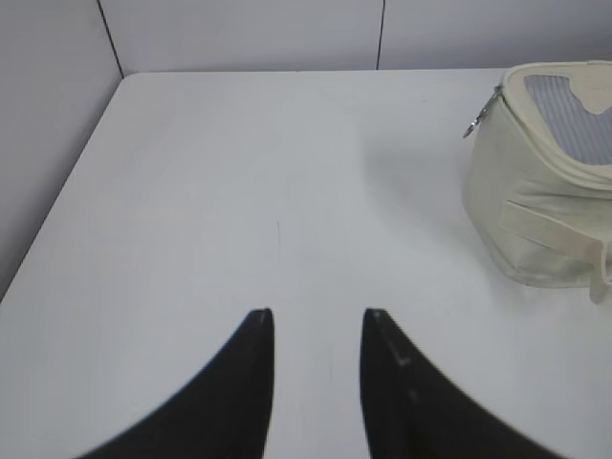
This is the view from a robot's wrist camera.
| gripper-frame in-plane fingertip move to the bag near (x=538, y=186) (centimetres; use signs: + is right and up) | (17.5, -3.6) |
